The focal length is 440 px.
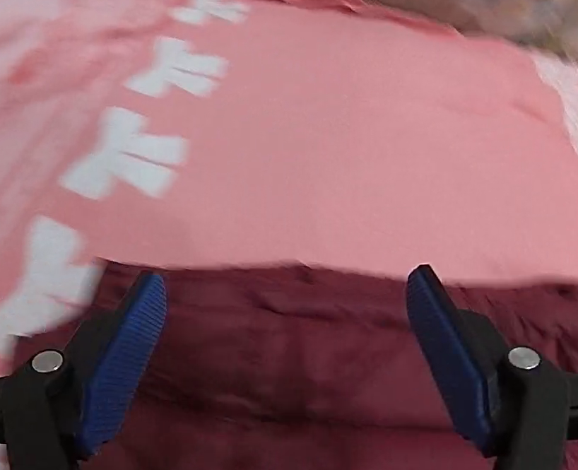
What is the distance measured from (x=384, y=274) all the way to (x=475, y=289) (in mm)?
75

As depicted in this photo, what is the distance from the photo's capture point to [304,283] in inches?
11.47

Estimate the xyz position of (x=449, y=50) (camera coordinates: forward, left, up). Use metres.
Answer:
(0.557, -0.237, 0.259)

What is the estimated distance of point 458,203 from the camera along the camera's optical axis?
15.46 inches

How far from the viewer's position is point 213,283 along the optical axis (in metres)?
0.283

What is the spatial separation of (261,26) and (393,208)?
31.6 cm

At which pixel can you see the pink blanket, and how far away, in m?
(355, 151), 0.417 m

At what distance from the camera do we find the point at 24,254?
0.913ft

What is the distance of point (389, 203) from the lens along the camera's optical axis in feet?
1.249

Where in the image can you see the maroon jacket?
(333, 377)

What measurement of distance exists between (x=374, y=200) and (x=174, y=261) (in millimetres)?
181

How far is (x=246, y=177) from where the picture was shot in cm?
37.5

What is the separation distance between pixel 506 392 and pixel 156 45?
50.9cm

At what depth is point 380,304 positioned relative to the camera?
0.927 feet

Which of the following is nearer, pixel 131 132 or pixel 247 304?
pixel 247 304

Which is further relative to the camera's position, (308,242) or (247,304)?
(308,242)

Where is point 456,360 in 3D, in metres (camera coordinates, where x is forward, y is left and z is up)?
(0.082, -0.034, -0.027)

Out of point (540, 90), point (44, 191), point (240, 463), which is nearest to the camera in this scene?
point (240, 463)

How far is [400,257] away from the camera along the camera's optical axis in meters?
0.345
